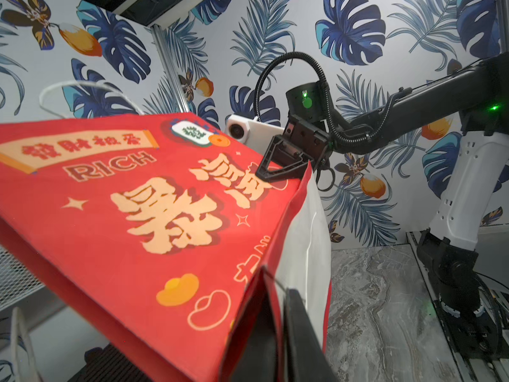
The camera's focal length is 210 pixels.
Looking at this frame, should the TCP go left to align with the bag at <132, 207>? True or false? True.
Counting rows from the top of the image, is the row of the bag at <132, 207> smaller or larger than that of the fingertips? Smaller.
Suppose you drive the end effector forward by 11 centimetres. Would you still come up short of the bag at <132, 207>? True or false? False.
